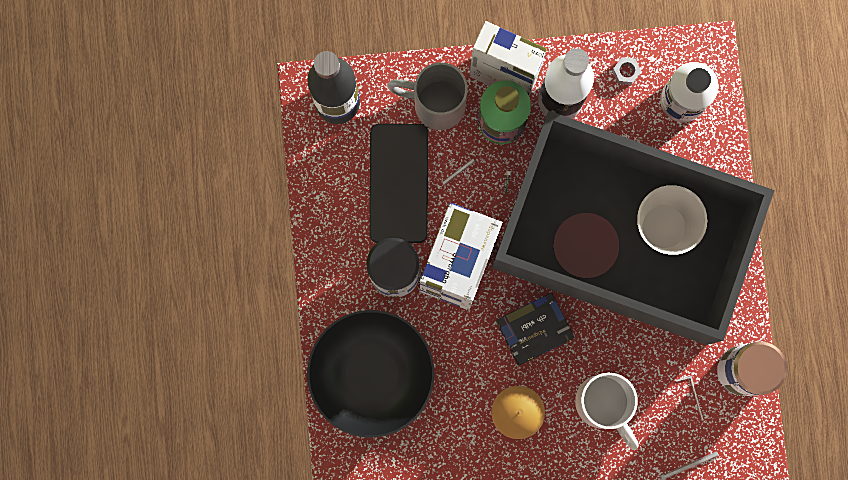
What is the distance between the camera and the mug located at (436, 95) in m?

2.11m

What's the distance between point (193, 316) and the phone located at (398, 182) in m?

1.00m

how far away is the bottle located at (503, 112) from the camera in this shot
Measure in m.

1.98m

How far away from the viewer does the phone located at (398, 182) sit in m?

2.09m

